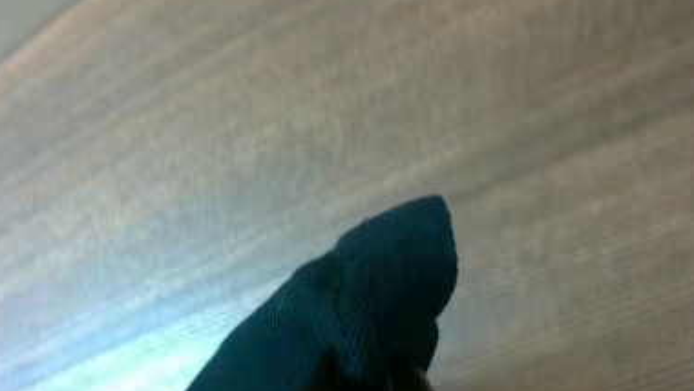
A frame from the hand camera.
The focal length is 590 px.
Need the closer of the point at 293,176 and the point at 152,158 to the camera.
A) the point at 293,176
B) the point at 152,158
A)
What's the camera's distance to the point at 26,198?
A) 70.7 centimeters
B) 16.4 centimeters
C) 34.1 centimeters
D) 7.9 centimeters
C)
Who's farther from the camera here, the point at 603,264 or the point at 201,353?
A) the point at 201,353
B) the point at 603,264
A)
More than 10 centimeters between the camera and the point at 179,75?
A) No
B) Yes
B)
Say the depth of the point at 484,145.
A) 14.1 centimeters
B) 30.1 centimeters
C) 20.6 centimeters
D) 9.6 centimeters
C)
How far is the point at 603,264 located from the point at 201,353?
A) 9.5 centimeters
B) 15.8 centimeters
B)
